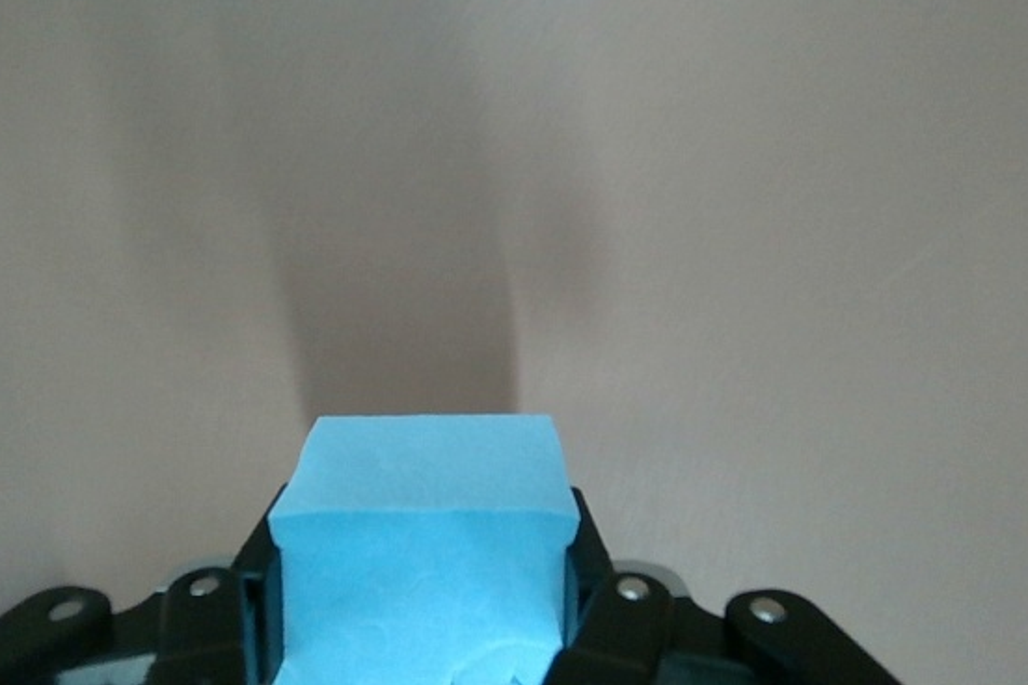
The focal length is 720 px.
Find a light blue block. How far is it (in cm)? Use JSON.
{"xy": [423, 529], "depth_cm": 12.7}
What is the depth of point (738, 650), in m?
0.105
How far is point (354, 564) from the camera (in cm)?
12.6
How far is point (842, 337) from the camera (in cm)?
22.0
